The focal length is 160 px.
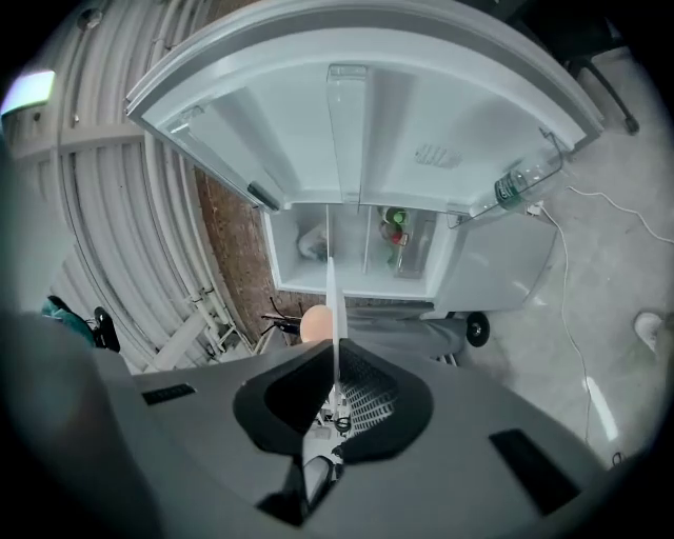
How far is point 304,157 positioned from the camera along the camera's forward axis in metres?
0.299

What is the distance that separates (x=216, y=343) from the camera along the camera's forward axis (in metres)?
1.550

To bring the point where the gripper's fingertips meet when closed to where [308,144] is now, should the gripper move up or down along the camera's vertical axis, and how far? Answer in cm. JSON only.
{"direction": "up", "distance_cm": 28.6}

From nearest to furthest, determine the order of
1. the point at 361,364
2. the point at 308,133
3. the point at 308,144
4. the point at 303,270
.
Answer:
the point at 361,364, the point at 308,133, the point at 308,144, the point at 303,270

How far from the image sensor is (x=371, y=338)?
0.969m

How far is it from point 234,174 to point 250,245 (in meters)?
1.148

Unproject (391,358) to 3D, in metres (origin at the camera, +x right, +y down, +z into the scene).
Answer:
(0.030, 0.052, 0.080)

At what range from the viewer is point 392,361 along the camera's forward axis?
0.077 m

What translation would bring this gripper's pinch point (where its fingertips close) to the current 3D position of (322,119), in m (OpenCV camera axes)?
(-0.016, -0.282, 0.090)

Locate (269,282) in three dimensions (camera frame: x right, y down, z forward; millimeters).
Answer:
(-693, 167, 1533)

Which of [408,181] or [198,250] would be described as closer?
[408,181]

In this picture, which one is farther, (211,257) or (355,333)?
(211,257)

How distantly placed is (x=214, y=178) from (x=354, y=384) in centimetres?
51.6

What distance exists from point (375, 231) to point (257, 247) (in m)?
1.034

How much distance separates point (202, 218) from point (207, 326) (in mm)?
1201

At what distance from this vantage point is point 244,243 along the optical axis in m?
1.346

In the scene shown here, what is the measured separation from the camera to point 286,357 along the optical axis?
0.256ft

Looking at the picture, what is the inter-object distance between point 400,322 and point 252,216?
4.561 ft

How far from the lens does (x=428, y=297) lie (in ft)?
2.359

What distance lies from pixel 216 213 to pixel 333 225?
113.1 centimetres

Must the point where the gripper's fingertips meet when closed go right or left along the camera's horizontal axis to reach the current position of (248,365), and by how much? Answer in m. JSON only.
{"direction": "left", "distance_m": 0.036}

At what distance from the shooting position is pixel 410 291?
746 mm

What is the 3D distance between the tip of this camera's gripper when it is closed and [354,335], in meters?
0.966

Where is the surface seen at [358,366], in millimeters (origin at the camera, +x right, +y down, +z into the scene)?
(13, 60, 86)

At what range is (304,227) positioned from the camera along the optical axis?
3.283 feet

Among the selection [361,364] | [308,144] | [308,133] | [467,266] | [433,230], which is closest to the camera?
[361,364]

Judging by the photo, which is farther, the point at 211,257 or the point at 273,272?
the point at 211,257
